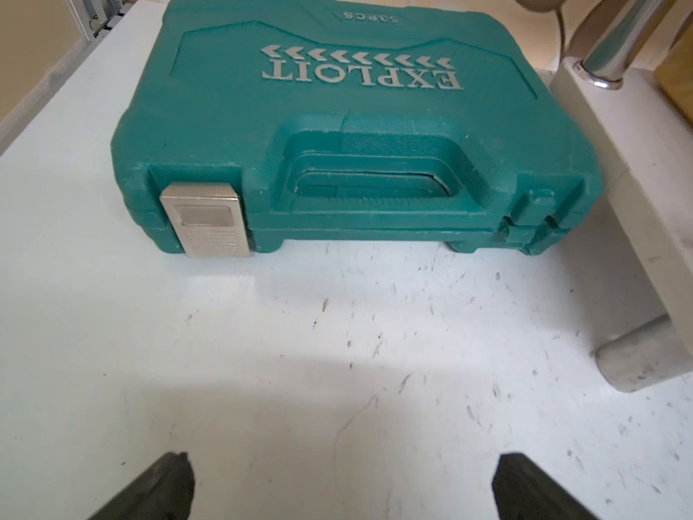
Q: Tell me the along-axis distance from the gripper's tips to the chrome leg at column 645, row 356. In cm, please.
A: 5.9cm forward.
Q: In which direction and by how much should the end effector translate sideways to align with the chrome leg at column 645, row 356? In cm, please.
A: About 14.1cm right.
